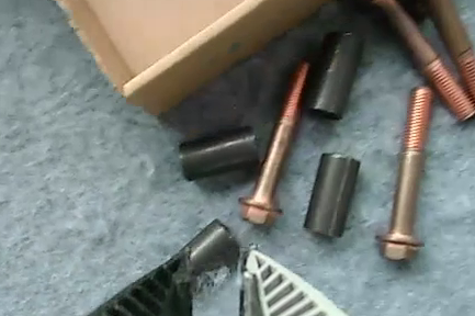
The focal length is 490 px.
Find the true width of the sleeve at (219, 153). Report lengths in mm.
Roughly 18 millimetres.

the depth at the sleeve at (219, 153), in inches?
Roughly 8.6 inches.

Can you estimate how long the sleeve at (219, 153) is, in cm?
Roughly 3.4 centimetres.

